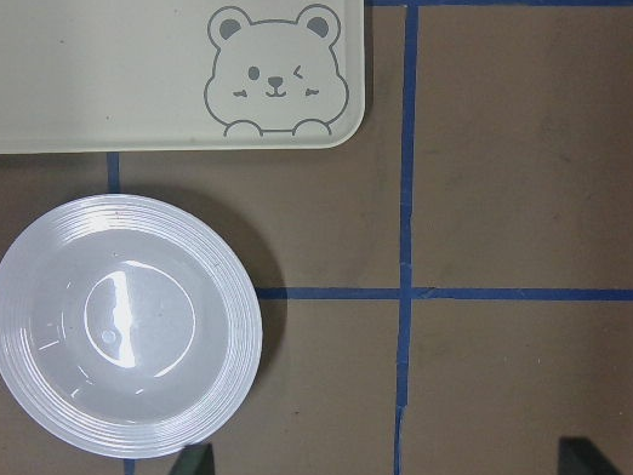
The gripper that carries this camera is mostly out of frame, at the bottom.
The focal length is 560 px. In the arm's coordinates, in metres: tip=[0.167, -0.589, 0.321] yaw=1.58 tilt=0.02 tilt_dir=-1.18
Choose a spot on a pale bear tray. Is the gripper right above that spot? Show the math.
Pale bear tray: pixel (80, 55)
Spot straight below the gripper: (363, 279)
Offset right in the picture ≈ -0.223 m
Offset up in the picture ≈ 0.188 m
Picture right, in the arm's axes = (cos(yaw), sin(yaw)) = (cos(1.58), sin(1.58)) = (-0.009, 1.000)
Picture up, in the arm's axes = (-sin(yaw), cos(yaw)) = (-1.000, -0.009)
Move = offset right × picture right + offset up × picture up = -0.223 × (-0.009, 1.000) + 0.188 × (-1.000, -0.009) = (-0.186, -0.225) m
Goal = tip + move = (0.167, -0.589) + (-0.186, -0.225) = (-0.019, -0.814) m
Distance to move = √((-0.186)² + (-0.225)²) = 0.292 m
Lined up (within 0.02 m)? 0.292 ≥ 0.02, so no
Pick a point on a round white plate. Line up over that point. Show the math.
Round white plate: pixel (126, 333)
Spot straight below the gripper: (363, 279)
Offset right in the picture ≈ -0.205 m
Offset up in the picture ≈ -0.043 m
Picture right, in the arm's axes = (cos(yaw), sin(yaw)) = (cos(1.58), sin(1.58)) = (-0.009, 1.000)
Picture up, in the arm's axes = (-sin(yaw), cos(yaw)) = (-1.000, -0.009)
Move = offset right × picture right + offset up × picture up = -0.205 × (-0.009, 1.000) + (-0.043) × (-1.000, -0.009) = (0.045, -0.205) m
Goal = tip + move = (0.167, -0.589) + (0.045, -0.205) = (0.212, -0.794) m
Distance to move = √(0.045² + (-0.205)²) = 0.210 m
Lined up already (within 0.02 m)? 0.210 ≥ 0.02, so no
